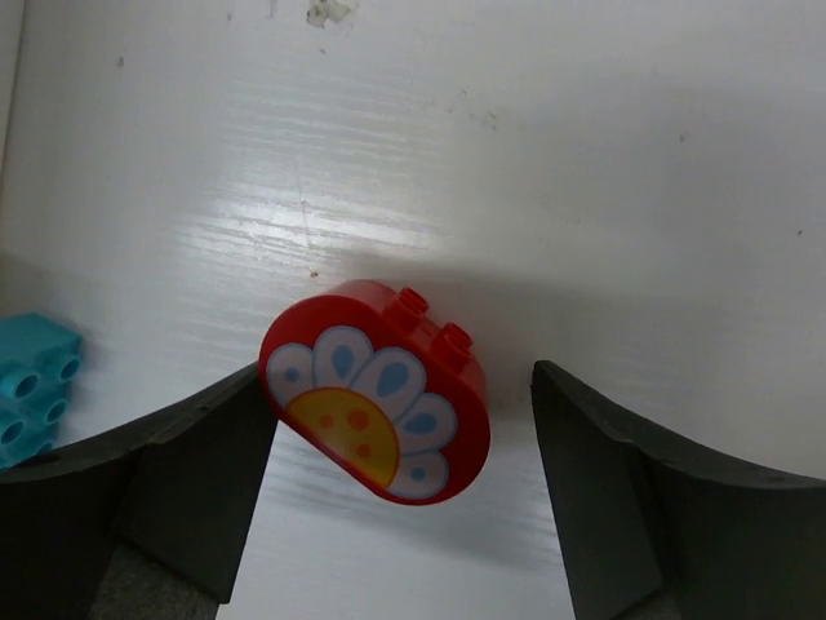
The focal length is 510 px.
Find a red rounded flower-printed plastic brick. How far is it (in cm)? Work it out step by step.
Pixel: (380, 386)
Edges: (289, 309), (483, 462)
Size in the image = sqrt((483 - 289)**2 + (462 - 309)**2) = 247 px
Physical size ~ 6.1 cm
Depth = focal length * physical size / size in the image = 510 * 6.1 / 247 = 12.6 cm
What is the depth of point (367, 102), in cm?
14.2
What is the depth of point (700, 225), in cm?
13.9
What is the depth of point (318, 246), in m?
0.151
